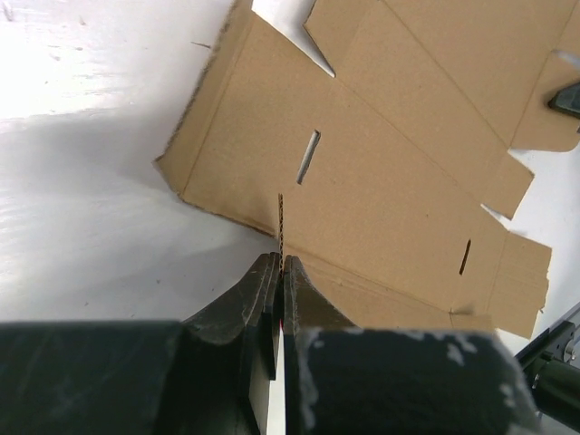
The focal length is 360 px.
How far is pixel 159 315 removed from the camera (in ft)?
0.519

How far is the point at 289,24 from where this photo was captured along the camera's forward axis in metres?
0.168

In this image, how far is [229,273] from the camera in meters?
0.174

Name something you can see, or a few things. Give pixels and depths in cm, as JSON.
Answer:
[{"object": "paper box", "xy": [381, 172], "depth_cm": 21.6}]

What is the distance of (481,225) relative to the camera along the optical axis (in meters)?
0.291

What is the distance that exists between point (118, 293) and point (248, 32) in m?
0.126

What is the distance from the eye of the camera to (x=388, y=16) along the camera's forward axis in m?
0.199

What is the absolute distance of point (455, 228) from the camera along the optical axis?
27.0 centimetres

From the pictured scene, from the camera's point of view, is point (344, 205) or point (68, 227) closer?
point (68, 227)

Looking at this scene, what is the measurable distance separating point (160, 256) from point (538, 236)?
0.376 metres

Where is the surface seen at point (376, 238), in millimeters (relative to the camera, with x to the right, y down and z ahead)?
(52, 11, 222)

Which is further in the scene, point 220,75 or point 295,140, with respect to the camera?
point 295,140

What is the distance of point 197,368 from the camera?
0.042 m

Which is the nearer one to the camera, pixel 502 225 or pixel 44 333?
pixel 44 333

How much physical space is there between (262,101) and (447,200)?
16.3 cm

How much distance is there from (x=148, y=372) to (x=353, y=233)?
0.185 metres

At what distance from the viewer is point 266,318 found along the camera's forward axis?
89 mm

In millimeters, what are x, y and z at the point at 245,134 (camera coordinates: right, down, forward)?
(-22, -39, 161)
